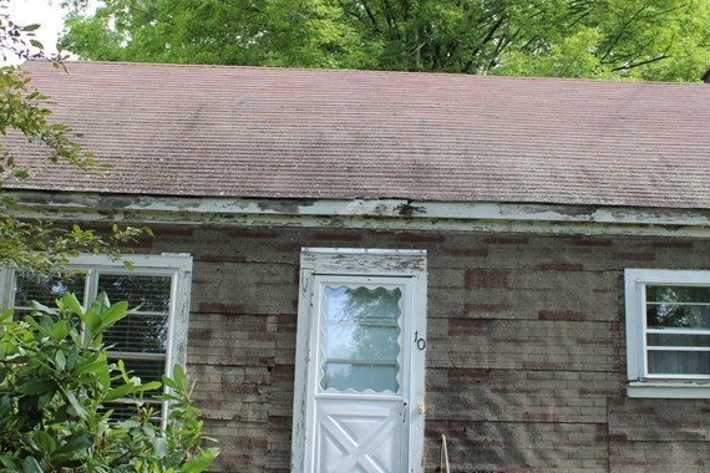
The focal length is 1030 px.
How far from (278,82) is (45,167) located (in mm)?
3639

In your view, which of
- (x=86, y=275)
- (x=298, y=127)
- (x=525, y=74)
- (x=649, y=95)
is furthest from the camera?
(x=525, y=74)

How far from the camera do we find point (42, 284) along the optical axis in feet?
29.6

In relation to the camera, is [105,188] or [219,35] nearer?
[105,188]

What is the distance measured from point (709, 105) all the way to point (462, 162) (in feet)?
13.1

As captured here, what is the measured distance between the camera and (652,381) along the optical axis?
8.77m

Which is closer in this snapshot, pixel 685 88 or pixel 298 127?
pixel 298 127

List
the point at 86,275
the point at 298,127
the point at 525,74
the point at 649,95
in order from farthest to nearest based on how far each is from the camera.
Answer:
the point at 525,74
the point at 649,95
the point at 298,127
the point at 86,275

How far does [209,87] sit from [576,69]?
746 centimetres

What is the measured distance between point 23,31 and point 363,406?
13.5 feet

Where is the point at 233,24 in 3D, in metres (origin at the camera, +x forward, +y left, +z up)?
(18.60, 2.21, 3.86)

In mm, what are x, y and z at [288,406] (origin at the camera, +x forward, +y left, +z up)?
(8678, 554, -1415)

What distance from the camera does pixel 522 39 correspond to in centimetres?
1954

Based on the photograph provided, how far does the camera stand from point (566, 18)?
18752 millimetres

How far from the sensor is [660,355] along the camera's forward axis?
8.93 m

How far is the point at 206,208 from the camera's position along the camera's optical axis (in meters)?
8.75

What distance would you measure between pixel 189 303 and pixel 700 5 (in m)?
12.5

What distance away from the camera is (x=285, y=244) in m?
8.95

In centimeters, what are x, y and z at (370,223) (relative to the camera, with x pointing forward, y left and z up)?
(890, -14, 11)

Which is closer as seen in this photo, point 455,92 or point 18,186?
point 18,186

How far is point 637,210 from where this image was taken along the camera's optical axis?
8.81 metres

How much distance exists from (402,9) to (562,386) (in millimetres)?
12694

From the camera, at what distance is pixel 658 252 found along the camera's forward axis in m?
9.05
